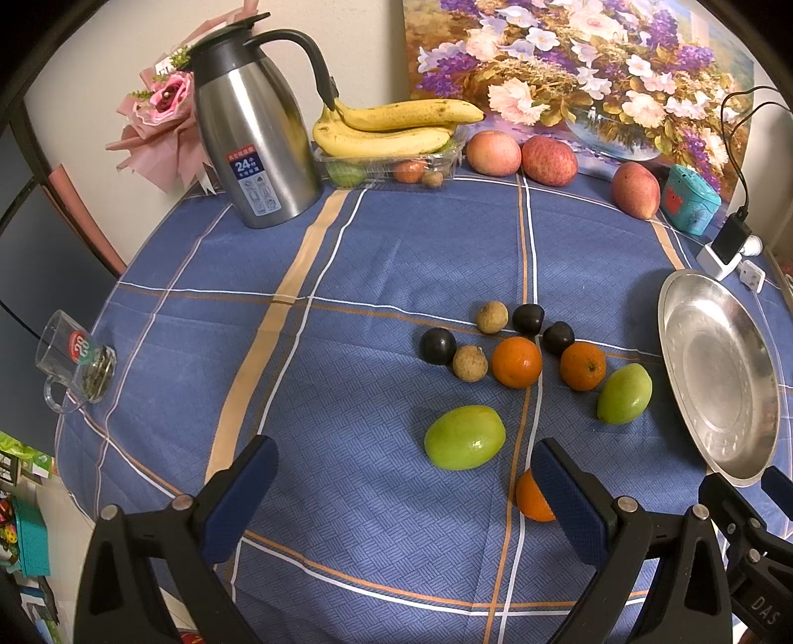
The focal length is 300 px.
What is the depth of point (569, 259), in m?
0.262
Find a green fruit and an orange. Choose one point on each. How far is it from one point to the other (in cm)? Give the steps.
Green fruit: pixel (466, 437), depth ≈ 16.7 cm
Orange: pixel (516, 360), depth ≈ 19.3 cm
Offset across the image ≈ 5.8 cm
Depth offset = 19.3 − 16.7 = 2.6 cm
Distance = √(offset across the image² + depth offset²) = √(5.8² + 2.6²) = 6.4 cm
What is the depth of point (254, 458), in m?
0.085
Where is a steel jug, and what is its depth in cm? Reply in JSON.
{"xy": [252, 128], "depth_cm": 23.0}
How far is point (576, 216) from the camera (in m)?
0.292
